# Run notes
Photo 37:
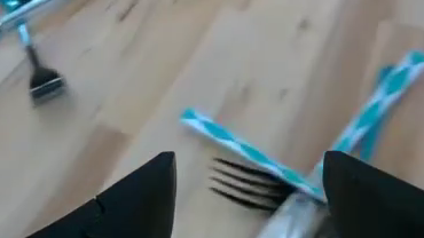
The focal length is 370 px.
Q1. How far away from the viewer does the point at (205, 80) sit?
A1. 11.1 in

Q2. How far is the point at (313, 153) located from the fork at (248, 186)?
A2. 1.9 in

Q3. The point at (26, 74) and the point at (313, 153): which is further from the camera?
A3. The point at (26, 74)

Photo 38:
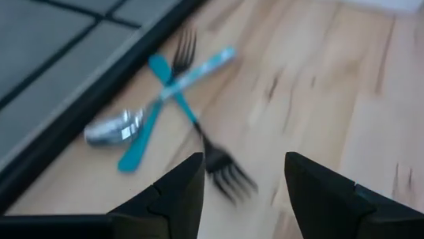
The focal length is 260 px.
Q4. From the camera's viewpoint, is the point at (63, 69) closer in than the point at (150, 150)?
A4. No

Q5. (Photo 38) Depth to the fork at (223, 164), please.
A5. 8.6 in

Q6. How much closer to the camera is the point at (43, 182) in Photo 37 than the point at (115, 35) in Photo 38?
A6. 60.6 in

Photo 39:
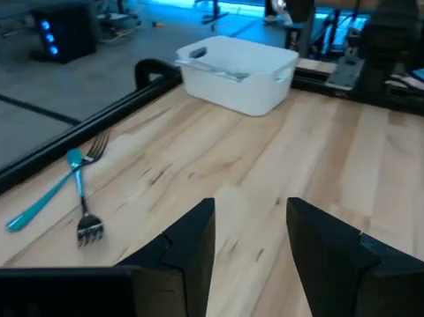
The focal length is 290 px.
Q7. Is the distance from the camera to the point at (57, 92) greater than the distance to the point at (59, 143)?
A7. Yes

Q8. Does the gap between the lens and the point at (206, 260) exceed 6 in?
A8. No

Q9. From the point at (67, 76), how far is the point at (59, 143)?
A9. 115.2 in

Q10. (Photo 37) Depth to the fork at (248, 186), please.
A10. 9.0 in

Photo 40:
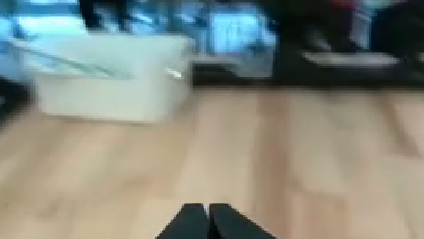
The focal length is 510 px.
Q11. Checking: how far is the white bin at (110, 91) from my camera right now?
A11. 24.5 in

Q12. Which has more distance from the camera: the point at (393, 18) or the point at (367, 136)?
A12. The point at (393, 18)

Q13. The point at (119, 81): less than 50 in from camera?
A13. Yes

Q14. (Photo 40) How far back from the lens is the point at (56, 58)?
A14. 26.0 in

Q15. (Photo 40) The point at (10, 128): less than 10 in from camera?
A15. No

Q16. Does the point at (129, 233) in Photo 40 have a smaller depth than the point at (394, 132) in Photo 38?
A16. No

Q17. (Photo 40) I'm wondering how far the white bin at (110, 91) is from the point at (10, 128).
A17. 5.4 in

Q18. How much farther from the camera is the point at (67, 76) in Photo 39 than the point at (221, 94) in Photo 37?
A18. 105.1 in

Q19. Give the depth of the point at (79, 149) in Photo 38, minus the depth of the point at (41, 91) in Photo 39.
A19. -95.8 in

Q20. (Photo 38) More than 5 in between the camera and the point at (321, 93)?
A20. Yes

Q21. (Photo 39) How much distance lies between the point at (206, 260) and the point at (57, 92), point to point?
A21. 117.0 in

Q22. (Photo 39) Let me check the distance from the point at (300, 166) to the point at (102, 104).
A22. 92.1 in

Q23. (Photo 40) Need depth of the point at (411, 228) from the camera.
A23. 16.5 in

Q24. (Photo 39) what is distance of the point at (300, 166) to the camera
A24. 15.5 in

